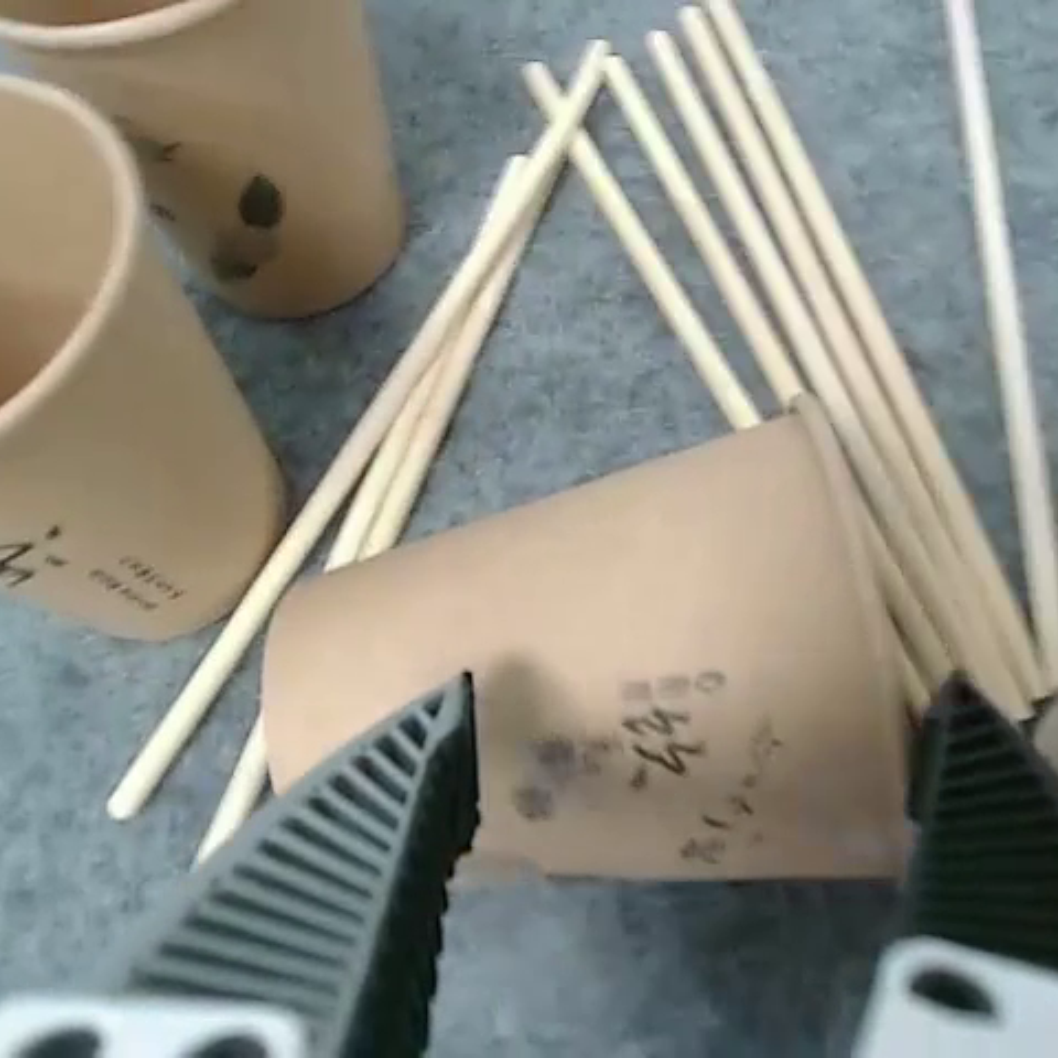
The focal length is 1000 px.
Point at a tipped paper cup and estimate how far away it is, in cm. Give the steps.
Position in the image: (587, 618)
Endpoints: (518, 507), (653, 877)
Apparent size = √((653 − 518)² + (877 − 507)²) = 394 px
Physical size ≈ 5.5 cm
Depth = focal length × physical size ÷ apparent size = 1000 × 5.5 ÷ 394 = 14.0 cm
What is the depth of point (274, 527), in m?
0.201
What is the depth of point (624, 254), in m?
0.225
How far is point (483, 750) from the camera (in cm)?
13.5
